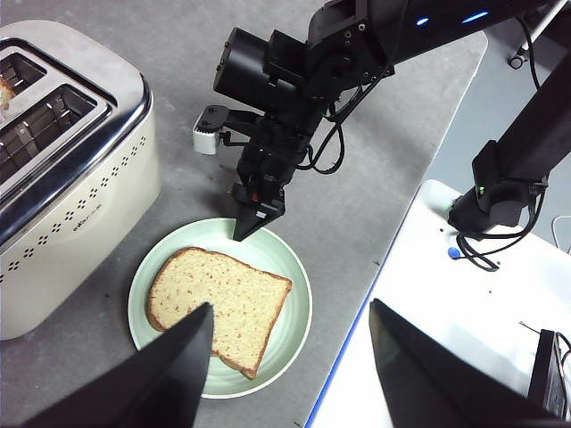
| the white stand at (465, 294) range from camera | 552 millimeters |
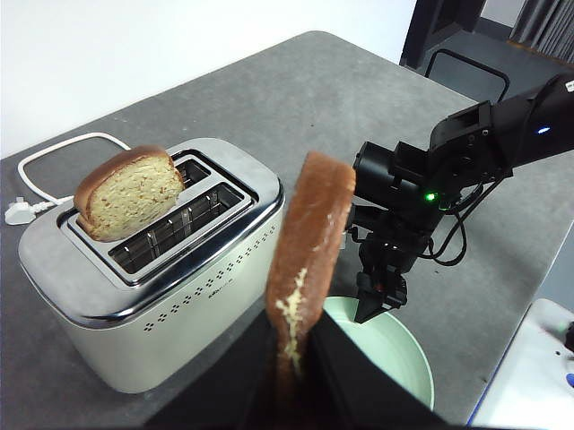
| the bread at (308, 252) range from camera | 96 millimeters |
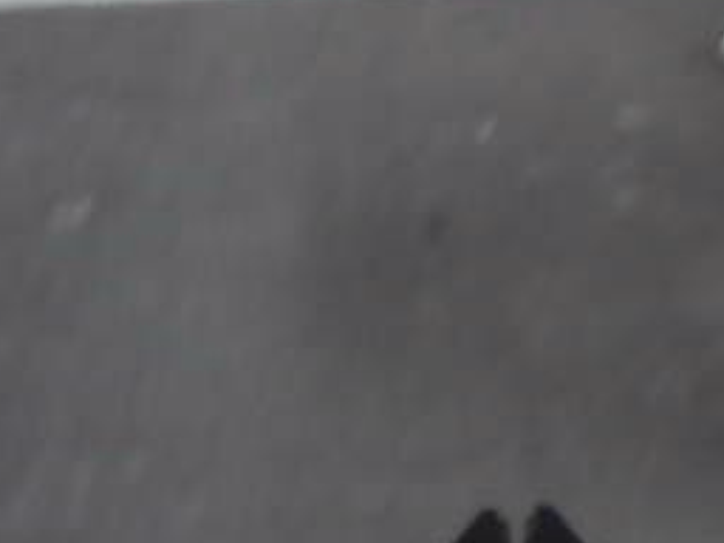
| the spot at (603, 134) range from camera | 552 millimeters |
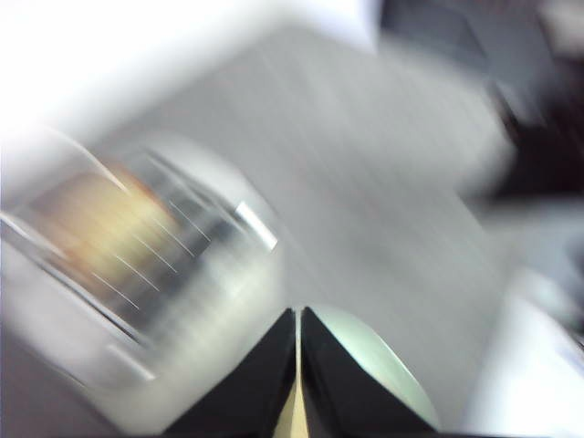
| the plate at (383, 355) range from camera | 527 millimeters |
